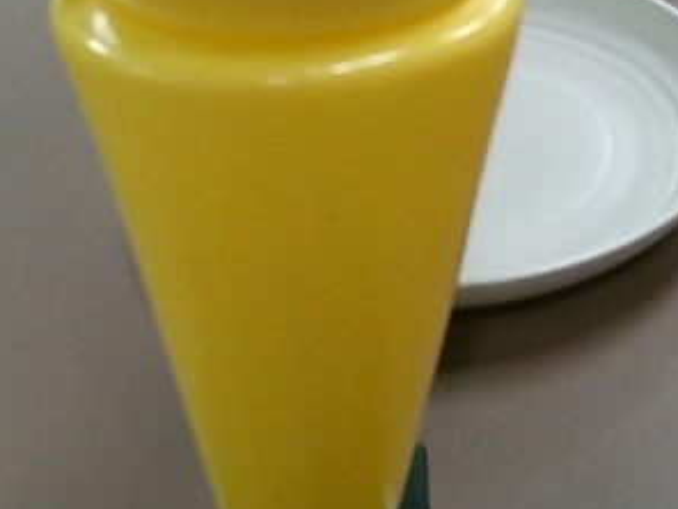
(1) Identify whichever of the point at (x=62, y=329) and the point at (x=347, y=152) lies farther from the camera.
Solution: The point at (x=62, y=329).
(2) What's the z-distance of the bottle at (x=285, y=198) from the camera?
Solution: 7.8 cm.
(3) Which lies at a shorter distance from the camera: the point at (x=127, y=365) or the point at (x=156, y=200)?
Solution: The point at (x=156, y=200).
(4) I want to know how far the point at (x=624, y=24) is from the camera.
Solution: 33.4 cm.
(5) Estimate how far from the lens the point at (x=376, y=179) is.
Solution: 7.9 cm.
(6) What depth does the camera see the point at (x=175, y=72) at?
Solution: 7.3 cm.
(7) What's the as-the-crow-flies distance from the bottle at (x=285, y=198) to the point at (x=347, y=152)?
Solution: 0.7 cm.
